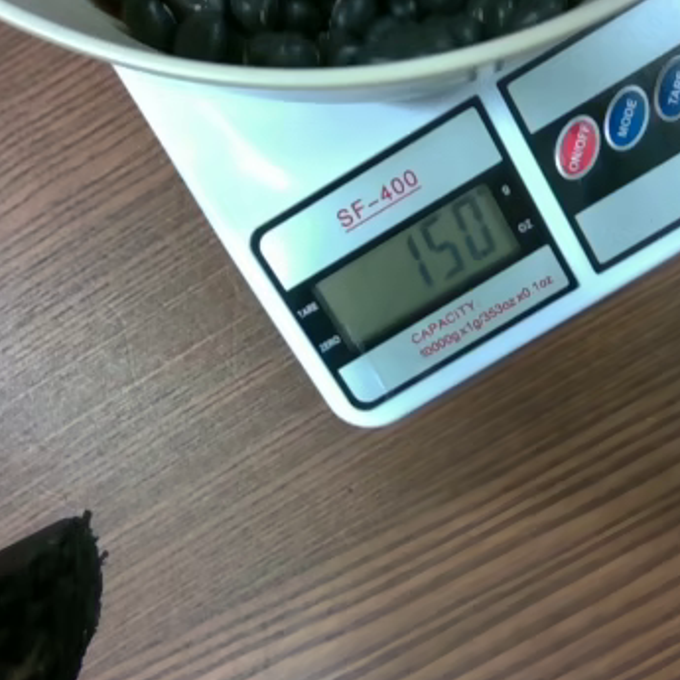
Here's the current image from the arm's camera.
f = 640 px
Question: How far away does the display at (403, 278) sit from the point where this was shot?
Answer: 16.5 centimeters.

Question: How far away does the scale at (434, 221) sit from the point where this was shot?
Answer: 16.3 centimeters.

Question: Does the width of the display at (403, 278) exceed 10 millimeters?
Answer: Yes.

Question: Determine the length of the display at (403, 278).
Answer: 5.1 centimeters.

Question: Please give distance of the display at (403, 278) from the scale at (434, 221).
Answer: 1.7 centimeters.

